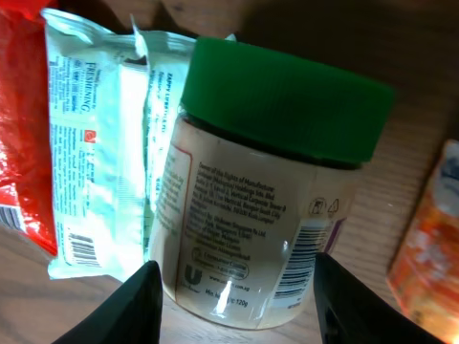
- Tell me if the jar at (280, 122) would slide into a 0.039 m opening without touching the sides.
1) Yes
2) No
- 2)
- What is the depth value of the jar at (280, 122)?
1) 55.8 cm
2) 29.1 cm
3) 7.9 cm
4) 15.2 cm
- 3)
